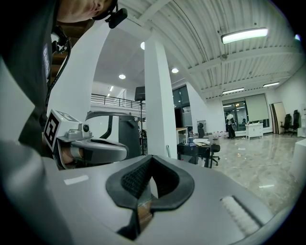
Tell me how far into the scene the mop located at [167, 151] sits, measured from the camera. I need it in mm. Around 579 mm.
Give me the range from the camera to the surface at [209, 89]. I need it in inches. Around 119.1 in.
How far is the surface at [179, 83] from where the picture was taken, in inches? Around 244.5 in.
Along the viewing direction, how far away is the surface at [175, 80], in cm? Around 601.6 cm.
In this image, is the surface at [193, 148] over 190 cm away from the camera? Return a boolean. False
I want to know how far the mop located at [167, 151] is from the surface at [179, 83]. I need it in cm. Around 713.8 cm.
